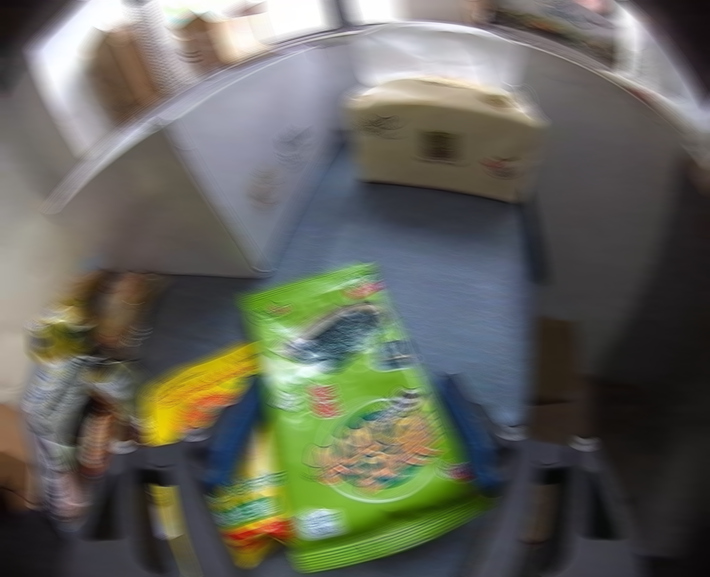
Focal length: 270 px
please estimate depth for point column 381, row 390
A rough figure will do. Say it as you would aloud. four inches
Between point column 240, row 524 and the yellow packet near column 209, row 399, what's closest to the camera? point column 240, row 524
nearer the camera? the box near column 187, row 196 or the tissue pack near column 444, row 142 the box
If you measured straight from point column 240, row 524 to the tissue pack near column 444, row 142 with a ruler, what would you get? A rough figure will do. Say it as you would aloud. ten inches
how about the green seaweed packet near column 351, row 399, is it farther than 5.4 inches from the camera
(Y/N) N
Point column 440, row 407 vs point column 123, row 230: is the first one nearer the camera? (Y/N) Y
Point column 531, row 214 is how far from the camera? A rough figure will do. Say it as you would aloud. twelve inches
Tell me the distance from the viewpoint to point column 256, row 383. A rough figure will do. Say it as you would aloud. four inches
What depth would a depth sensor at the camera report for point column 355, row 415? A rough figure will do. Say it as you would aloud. four inches
